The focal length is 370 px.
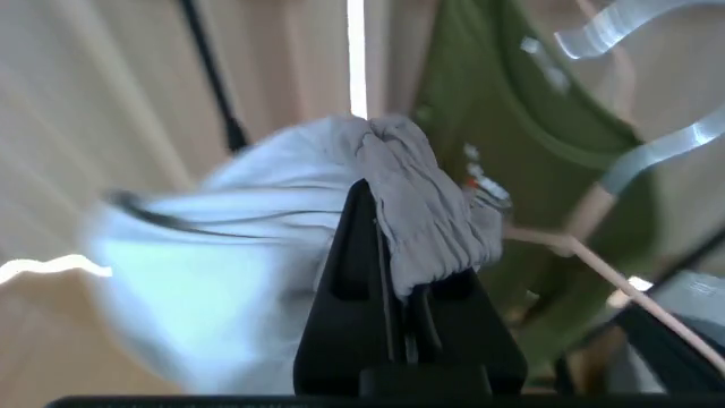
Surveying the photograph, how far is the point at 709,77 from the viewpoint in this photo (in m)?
0.490

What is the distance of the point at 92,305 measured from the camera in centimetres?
122.4

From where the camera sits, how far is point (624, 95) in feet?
1.705

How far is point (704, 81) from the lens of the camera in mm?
495

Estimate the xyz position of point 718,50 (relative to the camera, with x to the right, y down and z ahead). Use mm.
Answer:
(456, -195, 461)

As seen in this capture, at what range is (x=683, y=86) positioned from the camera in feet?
1.651

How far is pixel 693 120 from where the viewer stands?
0.547 m

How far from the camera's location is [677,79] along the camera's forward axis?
0.496 m

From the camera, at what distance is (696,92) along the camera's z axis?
509mm

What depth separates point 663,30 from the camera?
1.460ft
